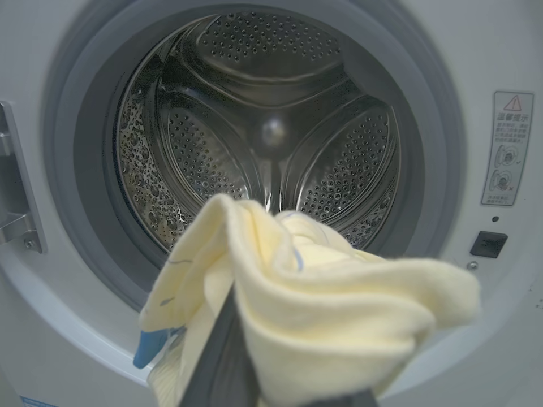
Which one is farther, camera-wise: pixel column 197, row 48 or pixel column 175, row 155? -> pixel column 175, row 155
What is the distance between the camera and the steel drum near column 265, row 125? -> 52 centimetres
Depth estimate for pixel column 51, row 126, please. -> 21 centimetres
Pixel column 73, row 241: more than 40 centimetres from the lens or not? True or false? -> false
